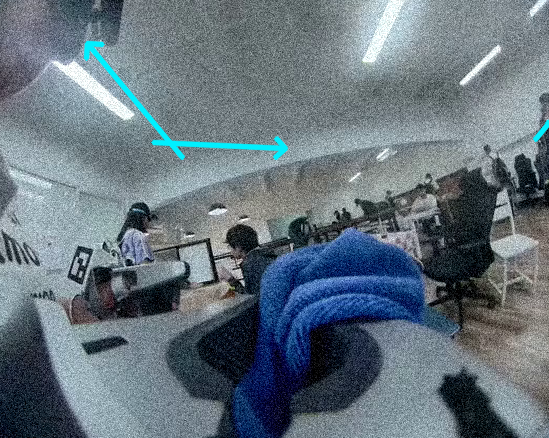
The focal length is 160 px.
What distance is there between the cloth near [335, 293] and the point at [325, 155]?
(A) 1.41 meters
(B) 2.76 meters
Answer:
(B)
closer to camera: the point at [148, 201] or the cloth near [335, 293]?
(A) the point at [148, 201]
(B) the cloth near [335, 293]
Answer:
(B)
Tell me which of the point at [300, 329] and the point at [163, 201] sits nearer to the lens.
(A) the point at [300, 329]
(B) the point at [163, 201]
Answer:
(A)
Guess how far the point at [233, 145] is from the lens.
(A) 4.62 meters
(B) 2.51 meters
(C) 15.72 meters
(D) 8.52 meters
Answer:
(B)
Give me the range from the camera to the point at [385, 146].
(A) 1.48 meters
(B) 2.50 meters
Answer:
(B)
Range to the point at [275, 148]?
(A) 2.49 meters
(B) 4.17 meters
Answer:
(A)
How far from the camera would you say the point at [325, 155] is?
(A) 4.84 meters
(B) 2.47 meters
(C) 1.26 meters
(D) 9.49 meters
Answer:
(B)
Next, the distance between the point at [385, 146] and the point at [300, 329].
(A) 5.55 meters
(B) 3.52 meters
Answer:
(B)
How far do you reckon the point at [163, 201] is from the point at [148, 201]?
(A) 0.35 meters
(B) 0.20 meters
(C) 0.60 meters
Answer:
(A)
